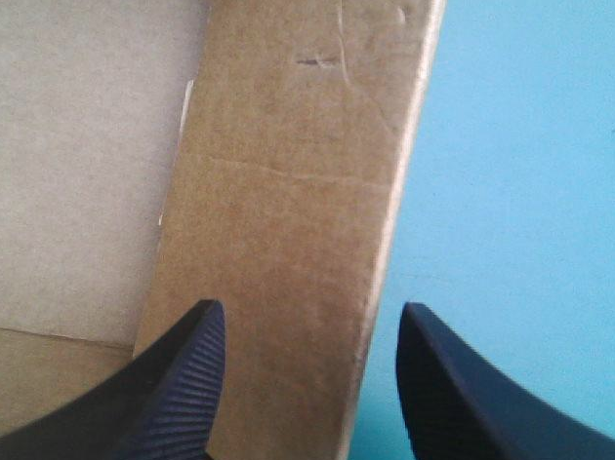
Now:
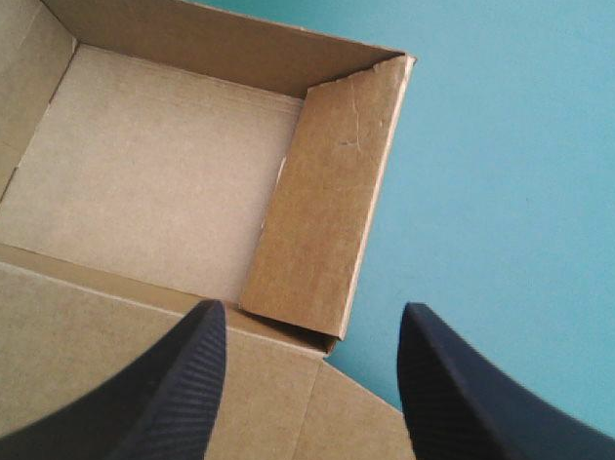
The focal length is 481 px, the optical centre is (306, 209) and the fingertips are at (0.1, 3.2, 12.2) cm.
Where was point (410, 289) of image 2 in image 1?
[423, 294]
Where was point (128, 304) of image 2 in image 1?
out of view
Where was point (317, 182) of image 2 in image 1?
[257, 150]
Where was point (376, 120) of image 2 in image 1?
[388, 6]
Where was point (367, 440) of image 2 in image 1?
out of view
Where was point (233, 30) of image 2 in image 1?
out of view
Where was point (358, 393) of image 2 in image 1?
out of view
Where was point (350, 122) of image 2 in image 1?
[324, 7]
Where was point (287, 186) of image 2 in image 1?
[199, 145]
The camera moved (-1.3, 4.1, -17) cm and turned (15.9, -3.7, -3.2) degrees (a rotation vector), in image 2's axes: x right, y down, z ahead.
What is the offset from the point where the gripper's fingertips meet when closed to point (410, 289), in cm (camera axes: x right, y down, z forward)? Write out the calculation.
Match in image 1: (423, 294)
Lens distortion: small
Corrected for the turn = (423, 294) rotated by (-15.9, 3.7, 3.2) degrees = (460, 454)
Parallax in y = 454 - 289 = 165 px
Pixels from centre = 454 - 209 = 245 px
Depth = (focal length * move down - pixels from centre * move ahead) / parallax = (481 * 4.1 - 245 * (-17)) / 165 = (1972.1 - (-4165)) / 165 = 6137.1 / 165 = 37.2 cm
Right of the camera = (x - centre x) * depth / focal length = (410 - 306) * 37.2 / 481 = 8.0 cm
Down from the camera = (y - centre y) * depth / focal length = (289 - 209) * 37.2 / 481 = 6.2 cm
Offset = (right, down, depth) - fingertips = (8.0, 6.2, 37.2) - (0.1, 3.2, 12.2) = (7.9, 3.0, 25.0) cm
Between the fingers? no
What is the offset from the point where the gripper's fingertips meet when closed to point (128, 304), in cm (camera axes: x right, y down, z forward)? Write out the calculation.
Match in image 1: out of view, so can't triangulate
Depth ~ 26.9 cm
Right of the camera = (x - centre x) * depth / focal length = (128 - 306) * 26.9 / 481 = -10.0 cm
Down from the camera = (y - centre y) * depth / focal length = (304 - 209) * 26.9 / 481 = 5.3 cm
Offset = (right, down, depth) - fingertips = (-10.0, 5.3, 26.9) - (0.1, 3.2, 12.2) = (-10.1, 2.1, 14.7) cm
Between the fingers? no
